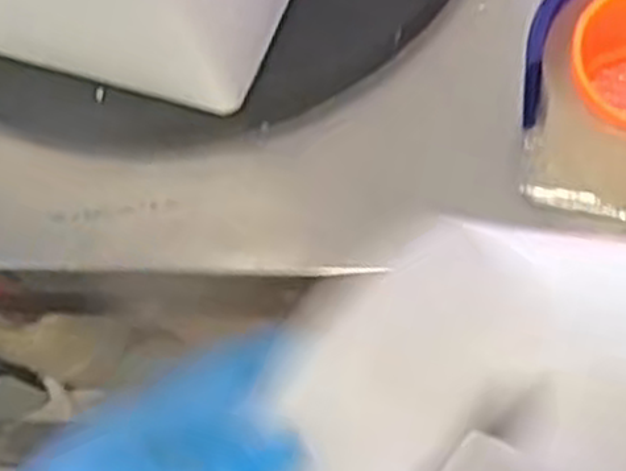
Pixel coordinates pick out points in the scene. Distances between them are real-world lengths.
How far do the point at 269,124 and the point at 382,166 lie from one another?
0.215ft

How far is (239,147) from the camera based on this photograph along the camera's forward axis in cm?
54.9

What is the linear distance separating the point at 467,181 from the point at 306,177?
0.087 metres

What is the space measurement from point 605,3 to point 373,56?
0.455ft

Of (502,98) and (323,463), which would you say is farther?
(502,98)

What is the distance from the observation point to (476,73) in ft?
1.799

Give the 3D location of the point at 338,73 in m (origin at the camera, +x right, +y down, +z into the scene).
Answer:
(0.015, -0.089, 0.559)

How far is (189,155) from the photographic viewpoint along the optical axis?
54.7 cm

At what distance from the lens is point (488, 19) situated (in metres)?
0.559

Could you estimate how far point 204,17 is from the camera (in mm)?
486

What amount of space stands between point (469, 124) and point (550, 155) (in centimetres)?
4.8

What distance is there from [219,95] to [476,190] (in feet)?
0.468

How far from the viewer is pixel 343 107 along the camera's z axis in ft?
1.833

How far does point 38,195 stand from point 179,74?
114 millimetres

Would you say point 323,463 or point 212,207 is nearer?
point 323,463

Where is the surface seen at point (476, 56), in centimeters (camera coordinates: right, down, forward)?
(9.1, -9.9, 55.2)

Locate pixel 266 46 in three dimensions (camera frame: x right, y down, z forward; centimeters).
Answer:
(-2.4, -10.1, 54.8)

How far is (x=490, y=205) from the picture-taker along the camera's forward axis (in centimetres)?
52.7

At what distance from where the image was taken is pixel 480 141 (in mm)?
538

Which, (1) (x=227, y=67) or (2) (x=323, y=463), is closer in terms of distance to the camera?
(2) (x=323, y=463)

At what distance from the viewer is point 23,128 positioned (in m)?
0.583
